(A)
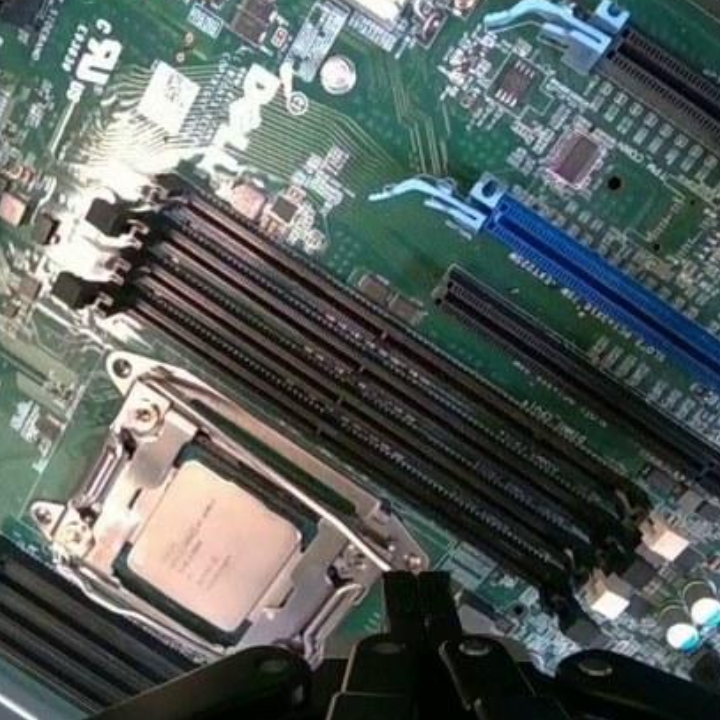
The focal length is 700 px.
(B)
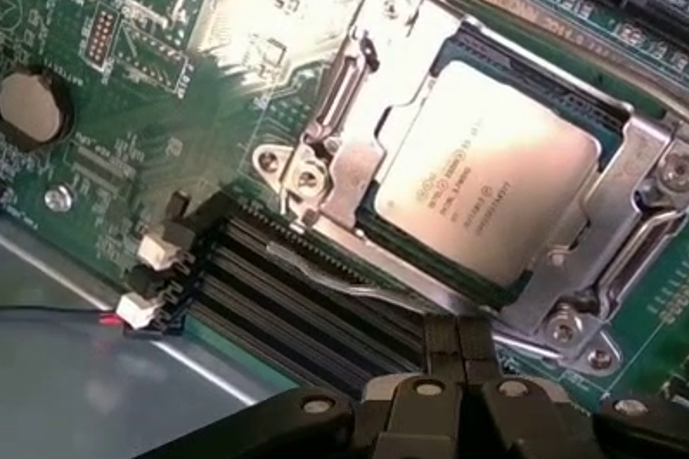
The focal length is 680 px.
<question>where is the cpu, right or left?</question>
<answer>right</answer>
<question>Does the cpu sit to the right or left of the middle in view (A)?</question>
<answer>left</answer>
